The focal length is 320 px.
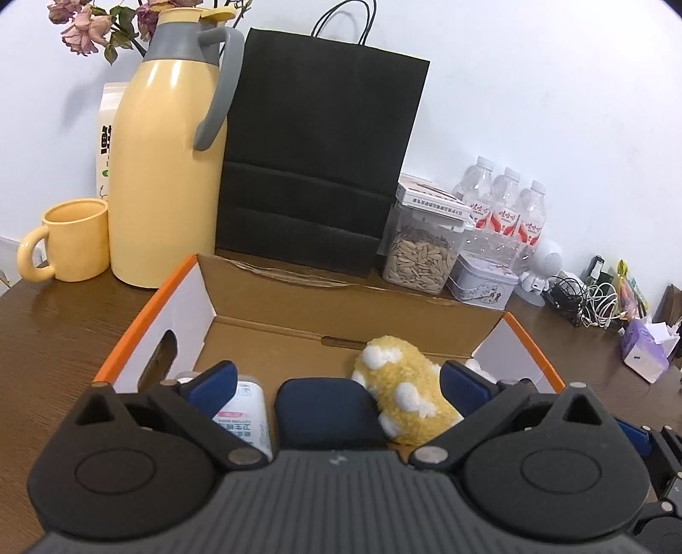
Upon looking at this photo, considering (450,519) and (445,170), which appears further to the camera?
(445,170)

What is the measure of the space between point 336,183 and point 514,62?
426mm

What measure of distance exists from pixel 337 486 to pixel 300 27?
0.579m

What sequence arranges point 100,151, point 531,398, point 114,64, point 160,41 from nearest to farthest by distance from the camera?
point 531,398, point 160,41, point 100,151, point 114,64

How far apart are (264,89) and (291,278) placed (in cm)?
27.6

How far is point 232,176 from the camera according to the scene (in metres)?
0.413

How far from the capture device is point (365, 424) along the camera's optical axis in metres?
0.207

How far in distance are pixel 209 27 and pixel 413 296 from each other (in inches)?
13.81

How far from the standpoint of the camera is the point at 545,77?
419 millimetres

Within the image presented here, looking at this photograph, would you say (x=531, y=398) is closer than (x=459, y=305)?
Yes

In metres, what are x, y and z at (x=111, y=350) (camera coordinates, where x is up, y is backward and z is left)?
(-0.060, -0.230, 0.206)

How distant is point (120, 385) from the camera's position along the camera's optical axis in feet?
0.461

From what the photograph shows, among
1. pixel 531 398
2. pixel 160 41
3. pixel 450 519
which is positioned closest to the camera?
pixel 450 519

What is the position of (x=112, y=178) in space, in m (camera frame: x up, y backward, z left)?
(0.116, -0.269, 0.248)

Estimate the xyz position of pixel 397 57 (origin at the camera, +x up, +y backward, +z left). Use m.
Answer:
(0.299, -0.335, -0.077)

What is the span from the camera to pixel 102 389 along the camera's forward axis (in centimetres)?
7.4

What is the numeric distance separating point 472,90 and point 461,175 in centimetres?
16.4

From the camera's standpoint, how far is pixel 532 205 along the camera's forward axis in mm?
510

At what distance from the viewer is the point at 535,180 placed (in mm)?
498

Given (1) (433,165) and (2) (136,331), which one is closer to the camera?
(2) (136,331)

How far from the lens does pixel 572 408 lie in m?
0.074

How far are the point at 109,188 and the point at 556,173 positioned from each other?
0.750 m

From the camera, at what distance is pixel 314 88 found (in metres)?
0.366
